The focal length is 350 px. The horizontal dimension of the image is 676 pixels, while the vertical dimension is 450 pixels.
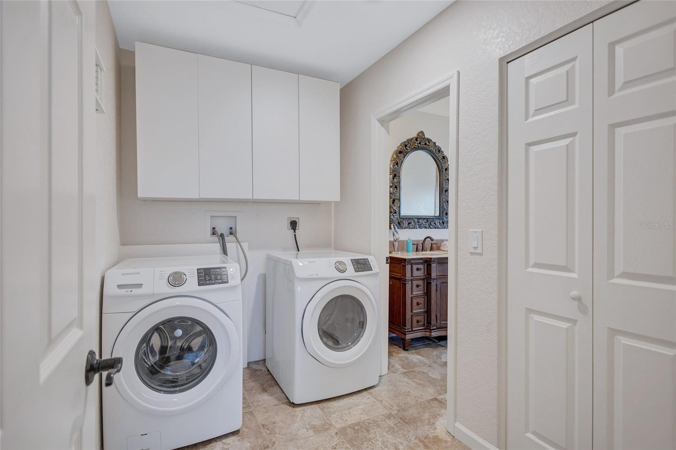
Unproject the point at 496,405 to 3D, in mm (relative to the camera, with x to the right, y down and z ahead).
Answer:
(733, 834, 1599)

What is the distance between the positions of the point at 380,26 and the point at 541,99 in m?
1.07

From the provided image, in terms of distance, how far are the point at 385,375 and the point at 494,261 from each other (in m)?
1.38

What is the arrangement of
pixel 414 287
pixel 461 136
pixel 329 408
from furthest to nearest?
pixel 414 287, pixel 329 408, pixel 461 136

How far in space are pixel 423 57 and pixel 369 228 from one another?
1176 millimetres

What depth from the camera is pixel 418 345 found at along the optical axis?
3.20 m

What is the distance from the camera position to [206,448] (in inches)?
69.5

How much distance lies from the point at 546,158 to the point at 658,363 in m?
0.81

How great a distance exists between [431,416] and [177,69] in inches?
103

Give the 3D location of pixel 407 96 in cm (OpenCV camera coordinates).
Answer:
(44, -81, 218)

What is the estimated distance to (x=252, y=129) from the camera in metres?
2.40

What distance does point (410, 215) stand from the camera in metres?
3.70

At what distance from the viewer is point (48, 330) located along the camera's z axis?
0.50m

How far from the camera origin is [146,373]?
1673 millimetres

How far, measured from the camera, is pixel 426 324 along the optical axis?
3143 mm

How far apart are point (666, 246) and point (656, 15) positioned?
752 millimetres

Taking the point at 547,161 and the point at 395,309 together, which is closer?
the point at 547,161

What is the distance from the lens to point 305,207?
302 cm

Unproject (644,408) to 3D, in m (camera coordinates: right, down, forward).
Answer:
(1.04, 0.62, 1.17)

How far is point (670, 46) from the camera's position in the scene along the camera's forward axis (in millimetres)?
1100

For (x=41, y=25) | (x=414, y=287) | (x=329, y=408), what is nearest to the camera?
(x=41, y=25)

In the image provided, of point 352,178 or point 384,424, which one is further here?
point 352,178
